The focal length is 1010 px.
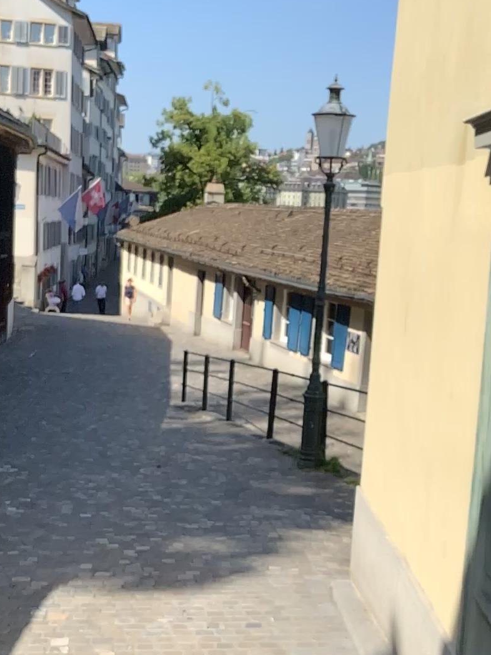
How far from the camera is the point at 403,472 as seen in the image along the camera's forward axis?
4629mm

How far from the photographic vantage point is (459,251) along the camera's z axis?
398 centimetres

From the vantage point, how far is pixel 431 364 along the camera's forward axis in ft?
14.2

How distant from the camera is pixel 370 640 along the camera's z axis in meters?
4.71

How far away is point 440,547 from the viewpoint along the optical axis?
13.0ft
